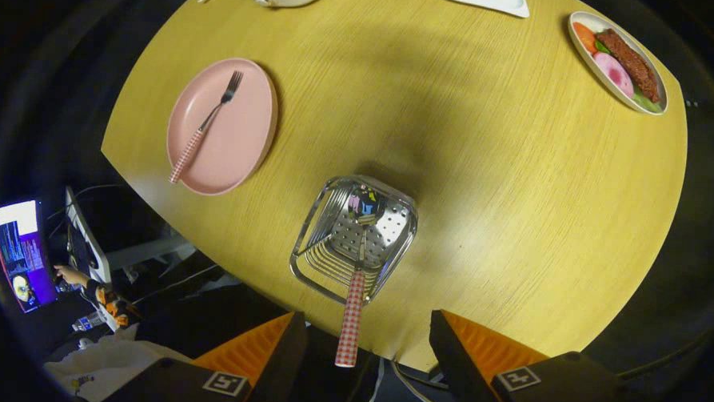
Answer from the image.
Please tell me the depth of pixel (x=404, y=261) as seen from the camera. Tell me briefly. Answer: Roughly 282 mm from the viewpoint.
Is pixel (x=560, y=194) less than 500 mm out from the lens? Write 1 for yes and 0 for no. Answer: 1
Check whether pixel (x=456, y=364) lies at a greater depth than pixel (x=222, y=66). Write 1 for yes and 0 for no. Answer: 0
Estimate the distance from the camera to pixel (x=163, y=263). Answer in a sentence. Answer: That's 1293 mm.
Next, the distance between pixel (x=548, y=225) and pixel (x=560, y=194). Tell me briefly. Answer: Estimated: 43 mm.
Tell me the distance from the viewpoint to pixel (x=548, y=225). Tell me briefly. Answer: Close to 237 mm.
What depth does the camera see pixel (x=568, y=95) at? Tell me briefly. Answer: Estimated at 208 mm.
